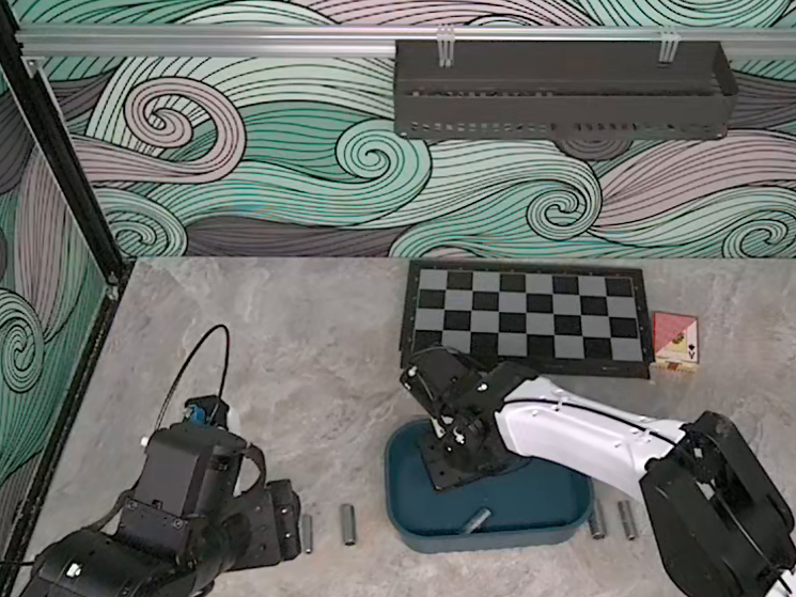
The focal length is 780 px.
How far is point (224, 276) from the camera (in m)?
1.225
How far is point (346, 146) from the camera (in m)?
1.119
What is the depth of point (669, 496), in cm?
55.9
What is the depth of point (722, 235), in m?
1.243
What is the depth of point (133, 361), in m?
1.119
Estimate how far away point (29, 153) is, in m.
1.054
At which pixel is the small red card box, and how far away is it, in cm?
(675, 336), 111.9 cm
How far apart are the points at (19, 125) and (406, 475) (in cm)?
68.3
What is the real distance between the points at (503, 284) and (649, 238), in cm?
26.1
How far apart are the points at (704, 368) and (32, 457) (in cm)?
93.4
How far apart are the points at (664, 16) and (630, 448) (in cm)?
60.9
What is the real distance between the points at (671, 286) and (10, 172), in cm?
94.7
